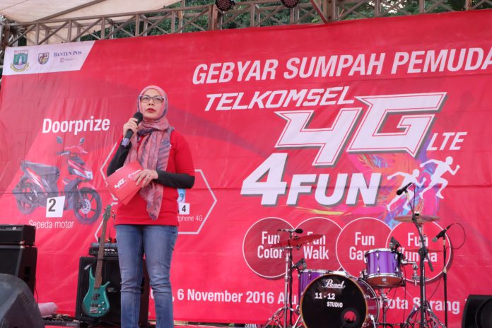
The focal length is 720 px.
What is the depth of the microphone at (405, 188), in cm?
595.0
